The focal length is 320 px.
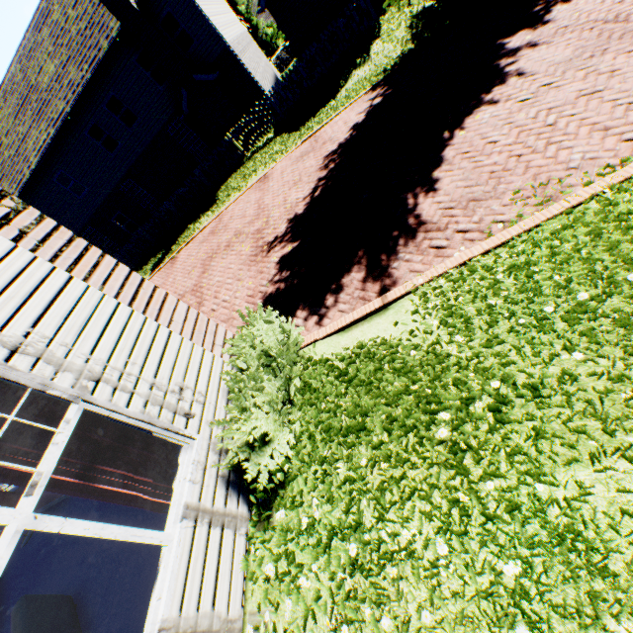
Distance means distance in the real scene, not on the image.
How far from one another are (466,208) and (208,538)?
216 inches

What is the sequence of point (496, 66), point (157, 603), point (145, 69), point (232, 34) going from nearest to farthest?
point (157, 603), point (496, 66), point (145, 69), point (232, 34)

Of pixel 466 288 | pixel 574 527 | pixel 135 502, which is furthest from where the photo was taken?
pixel 466 288

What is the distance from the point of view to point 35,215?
3.93m

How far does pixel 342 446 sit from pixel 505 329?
2117 millimetres

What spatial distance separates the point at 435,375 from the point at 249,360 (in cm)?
225

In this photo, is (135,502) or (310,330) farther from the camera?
(310,330)

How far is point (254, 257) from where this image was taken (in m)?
8.65

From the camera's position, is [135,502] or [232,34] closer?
[135,502]

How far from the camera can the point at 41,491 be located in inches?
93.1

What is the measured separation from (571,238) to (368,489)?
3591 millimetres

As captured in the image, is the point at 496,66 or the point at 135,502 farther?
the point at 496,66

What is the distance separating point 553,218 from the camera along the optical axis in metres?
3.97

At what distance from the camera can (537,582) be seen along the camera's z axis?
207 cm

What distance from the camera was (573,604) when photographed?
77.5 inches

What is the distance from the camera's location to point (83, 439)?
307cm

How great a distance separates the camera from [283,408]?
155 inches

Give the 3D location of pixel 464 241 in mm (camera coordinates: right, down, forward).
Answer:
(2139, -1080, 4578)

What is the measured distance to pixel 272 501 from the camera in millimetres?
3545

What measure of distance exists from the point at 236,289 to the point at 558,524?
7375 millimetres

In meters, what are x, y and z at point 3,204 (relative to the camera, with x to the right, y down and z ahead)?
(-3.65, -1.31, 3.69)

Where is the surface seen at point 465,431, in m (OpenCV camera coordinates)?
(1.27, 0.98, 2.69)

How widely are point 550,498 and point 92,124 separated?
23.8 m
